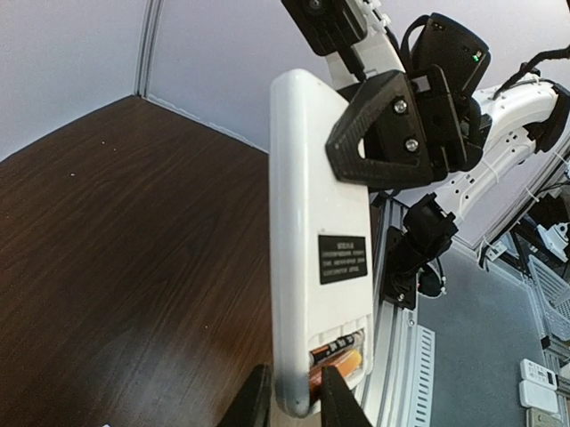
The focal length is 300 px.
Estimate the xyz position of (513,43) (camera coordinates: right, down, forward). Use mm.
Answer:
(440, -358, 411)

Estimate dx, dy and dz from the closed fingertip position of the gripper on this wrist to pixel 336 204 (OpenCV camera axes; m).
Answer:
(0.015, -0.060, 0.014)

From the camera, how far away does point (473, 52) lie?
0.177 metres

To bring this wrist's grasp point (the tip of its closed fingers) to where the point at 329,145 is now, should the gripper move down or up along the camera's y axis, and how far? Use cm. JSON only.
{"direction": "up", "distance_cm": 8.0}

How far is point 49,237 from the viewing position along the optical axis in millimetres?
328

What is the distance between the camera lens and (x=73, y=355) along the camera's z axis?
0.247 metres

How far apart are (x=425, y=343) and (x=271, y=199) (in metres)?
0.441

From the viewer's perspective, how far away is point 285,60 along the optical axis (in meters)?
0.587

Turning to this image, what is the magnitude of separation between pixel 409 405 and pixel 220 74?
2.492 feet

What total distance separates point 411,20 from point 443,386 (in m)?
0.655

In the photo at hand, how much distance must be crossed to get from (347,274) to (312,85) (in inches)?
2.83

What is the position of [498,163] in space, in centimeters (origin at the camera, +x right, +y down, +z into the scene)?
(31.9, -9.2, 38.5)

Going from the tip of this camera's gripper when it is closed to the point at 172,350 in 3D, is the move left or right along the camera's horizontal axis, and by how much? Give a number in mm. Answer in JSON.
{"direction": "left", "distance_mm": 138}

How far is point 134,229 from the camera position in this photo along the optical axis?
0.396m

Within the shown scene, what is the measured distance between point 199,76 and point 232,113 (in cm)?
13.3

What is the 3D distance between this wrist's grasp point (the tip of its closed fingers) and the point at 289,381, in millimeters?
5

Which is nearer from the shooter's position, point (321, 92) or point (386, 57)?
point (321, 92)

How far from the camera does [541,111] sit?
0.925 feet

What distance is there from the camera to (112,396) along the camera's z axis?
23.7cm

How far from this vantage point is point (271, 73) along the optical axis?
0.613 meters

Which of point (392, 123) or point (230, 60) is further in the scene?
point (230, 60)

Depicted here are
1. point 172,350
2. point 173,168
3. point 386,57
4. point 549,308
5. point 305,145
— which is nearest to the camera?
point 305,145

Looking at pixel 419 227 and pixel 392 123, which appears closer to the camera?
pixel 392 123

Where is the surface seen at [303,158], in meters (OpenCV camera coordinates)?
(0.003, -0.021, 0.096)

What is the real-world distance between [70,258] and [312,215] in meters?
0.383

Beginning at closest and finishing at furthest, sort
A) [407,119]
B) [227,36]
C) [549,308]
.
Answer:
[407,119]
[227,36]
[549,308]

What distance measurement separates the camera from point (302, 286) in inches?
3.60
